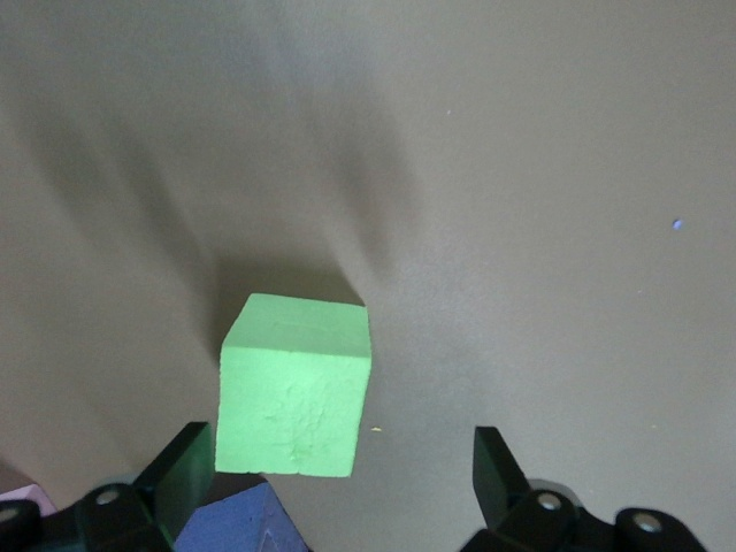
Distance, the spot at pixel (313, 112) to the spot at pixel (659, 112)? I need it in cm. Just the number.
16.7

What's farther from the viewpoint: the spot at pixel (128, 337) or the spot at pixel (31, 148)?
spot at pixel (128, 337)

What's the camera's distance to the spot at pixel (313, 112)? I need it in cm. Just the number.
20.3

